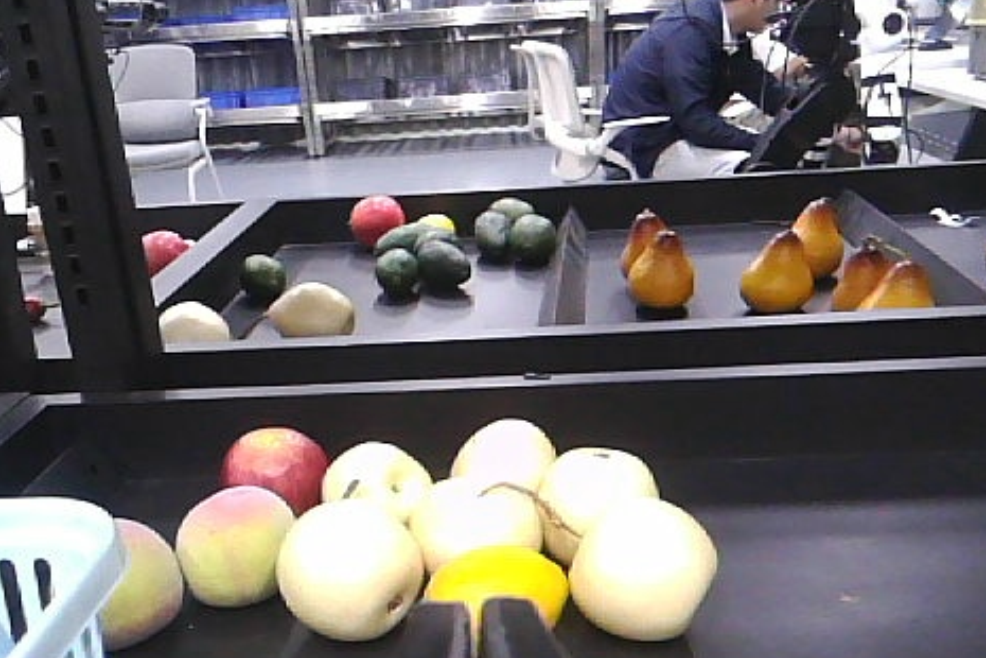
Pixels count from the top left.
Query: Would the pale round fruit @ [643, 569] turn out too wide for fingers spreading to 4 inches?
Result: Nope.
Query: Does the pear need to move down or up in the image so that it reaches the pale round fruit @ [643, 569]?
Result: Down.
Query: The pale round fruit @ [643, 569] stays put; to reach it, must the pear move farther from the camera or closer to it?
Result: Closer.
